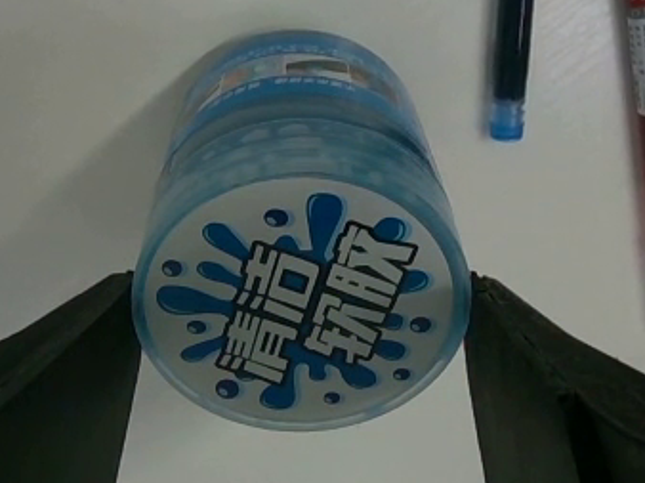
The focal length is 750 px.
Input: Who's farther from the camera here, the spot at pixel <540, 455> or the spot at pixel <533, 81>?
Output: the spot at pixel <533, 81>
Input: Estimate depth: the spot at pixel <228, 335>.
Output: around 0.143 metres
Input: Report the point-to-point distance between the spot at pixel <540, 455> and the spot at pixel <228, 335>.
Output: around 0.067 metres
Input: Depth of the spot at pixel <270, 394> from the viewer?
Output: around 0.151 metres
Input: Estimate the camera's range to the spot at pixel <268, 100>.
Output: around 0.150 metres
Input: Am I right that the spot at pixel <56, 189> is closer to the camera than the spot at pixel <138, 434>, or not? True or false?
Output: true
